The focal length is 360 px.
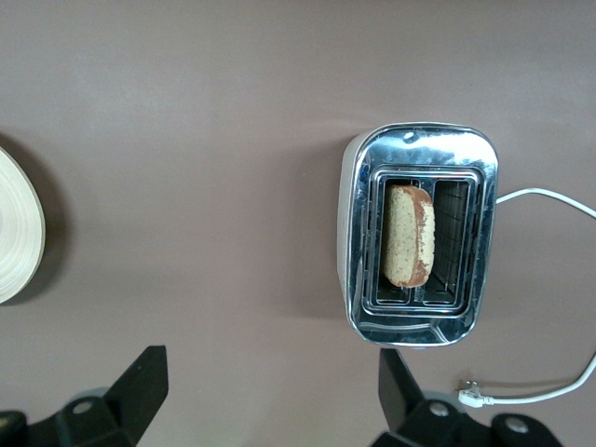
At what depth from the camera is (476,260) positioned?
1.270 ft

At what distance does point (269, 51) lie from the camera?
0.519 m

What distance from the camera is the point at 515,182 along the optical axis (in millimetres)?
544

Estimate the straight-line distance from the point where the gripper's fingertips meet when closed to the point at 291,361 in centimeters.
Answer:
48.7

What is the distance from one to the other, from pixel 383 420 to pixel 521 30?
2.160 ft

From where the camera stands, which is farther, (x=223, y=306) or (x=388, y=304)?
(x=223, y=306)

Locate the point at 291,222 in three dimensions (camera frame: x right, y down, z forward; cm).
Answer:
(-1.3, -0.5, 56.8)

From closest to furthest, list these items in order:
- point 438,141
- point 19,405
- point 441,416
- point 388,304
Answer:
point 441,416
point 438,141
point 388,304
point 19,405

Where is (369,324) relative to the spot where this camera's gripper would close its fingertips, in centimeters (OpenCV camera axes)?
(8.9, 5.3, 24.4)

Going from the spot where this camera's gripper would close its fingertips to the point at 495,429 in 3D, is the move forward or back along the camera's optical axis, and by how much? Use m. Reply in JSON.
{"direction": "back", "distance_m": 0.068}

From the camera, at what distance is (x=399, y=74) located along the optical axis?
0.520 meters

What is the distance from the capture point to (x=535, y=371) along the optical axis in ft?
1.989

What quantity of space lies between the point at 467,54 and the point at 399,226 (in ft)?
1.034

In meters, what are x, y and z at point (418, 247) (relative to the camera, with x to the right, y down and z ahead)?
(0.111, 0.021, 0.340)

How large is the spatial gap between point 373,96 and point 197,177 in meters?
0.292

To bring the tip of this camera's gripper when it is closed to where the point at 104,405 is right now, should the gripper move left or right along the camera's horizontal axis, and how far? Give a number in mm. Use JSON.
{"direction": "left", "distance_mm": 50}

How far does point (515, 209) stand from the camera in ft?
1.809

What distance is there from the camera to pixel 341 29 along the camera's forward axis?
51.0cm

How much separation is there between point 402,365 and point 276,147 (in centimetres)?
45.5

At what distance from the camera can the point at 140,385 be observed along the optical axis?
0.406 feet

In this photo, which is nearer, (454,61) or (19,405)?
(454,61)

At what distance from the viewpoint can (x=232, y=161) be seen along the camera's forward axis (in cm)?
55.2

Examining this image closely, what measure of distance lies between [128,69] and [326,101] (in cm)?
29.8

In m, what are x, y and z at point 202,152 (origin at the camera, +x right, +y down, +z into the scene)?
(-0.150, -0.111, 0.550)

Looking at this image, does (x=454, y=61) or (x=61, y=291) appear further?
(x=61, y=291)

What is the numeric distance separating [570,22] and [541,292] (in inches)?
15.77

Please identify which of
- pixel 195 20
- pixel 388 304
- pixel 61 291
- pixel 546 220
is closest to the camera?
pixel 388 304
